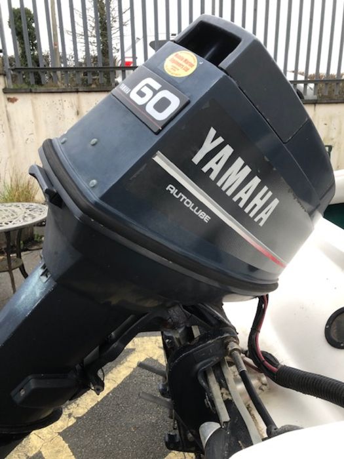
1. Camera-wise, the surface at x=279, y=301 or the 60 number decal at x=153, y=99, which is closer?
60 number decal at x=153, y=99
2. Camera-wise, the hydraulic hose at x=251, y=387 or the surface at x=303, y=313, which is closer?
hydraulic hose at x=251, y=387
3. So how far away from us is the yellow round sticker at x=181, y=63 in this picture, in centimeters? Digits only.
111.7
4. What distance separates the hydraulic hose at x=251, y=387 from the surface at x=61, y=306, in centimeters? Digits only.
41.1
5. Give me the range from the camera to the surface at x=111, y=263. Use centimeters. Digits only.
108.1
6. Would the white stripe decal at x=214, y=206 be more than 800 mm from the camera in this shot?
yes
